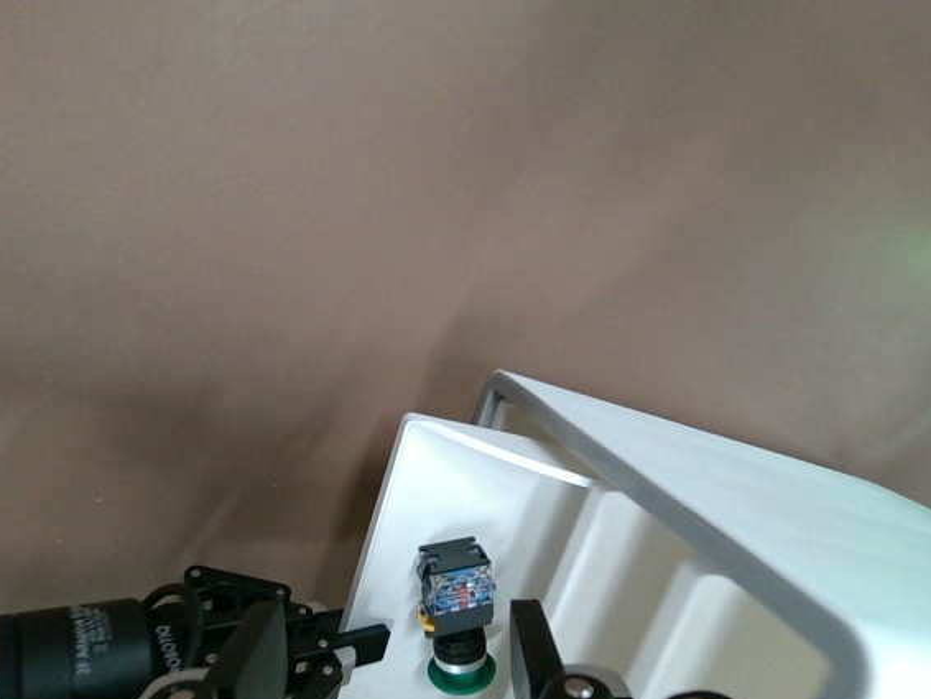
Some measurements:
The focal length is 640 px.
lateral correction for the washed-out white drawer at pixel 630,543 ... Right.
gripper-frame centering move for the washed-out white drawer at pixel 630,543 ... 100 mm to the right, 22 mm down.
